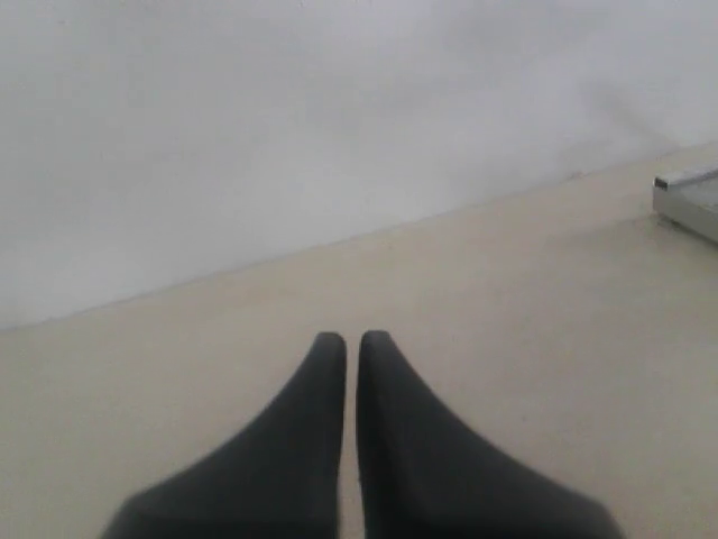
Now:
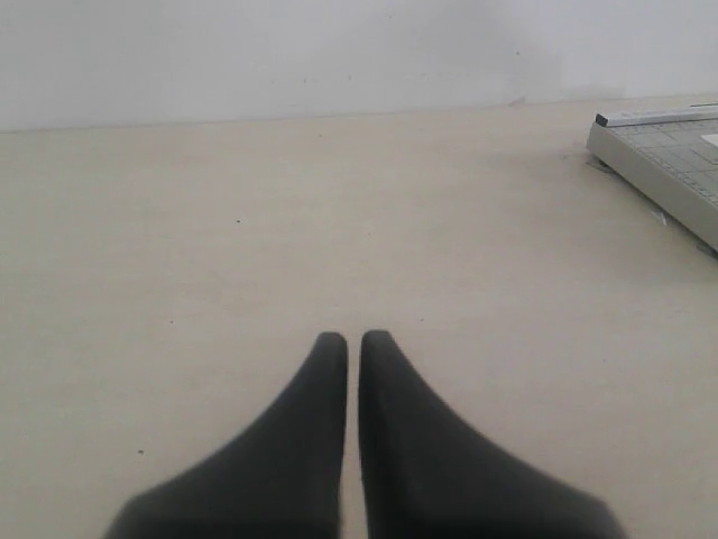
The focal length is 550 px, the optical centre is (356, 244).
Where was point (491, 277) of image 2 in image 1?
[582, 367]
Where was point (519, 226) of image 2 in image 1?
[601, 305]
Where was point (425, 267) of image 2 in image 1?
[513, 366]
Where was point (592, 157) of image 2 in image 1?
[662, 218]
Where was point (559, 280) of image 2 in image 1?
[652, 358]
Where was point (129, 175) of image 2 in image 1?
[231, 321]
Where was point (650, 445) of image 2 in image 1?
out of view
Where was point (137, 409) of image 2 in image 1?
out of view
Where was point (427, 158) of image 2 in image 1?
[496, 251]
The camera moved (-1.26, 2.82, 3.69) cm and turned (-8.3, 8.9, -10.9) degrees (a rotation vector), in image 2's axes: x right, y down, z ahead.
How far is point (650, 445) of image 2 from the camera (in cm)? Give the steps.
In image 1: out of view, so can't triangulate
Estimated depth ≈ 29.2 cm
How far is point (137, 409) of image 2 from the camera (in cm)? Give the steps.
In image 1: out of view, so can't triangulate
Estimated depth ≈ 30.5 cm
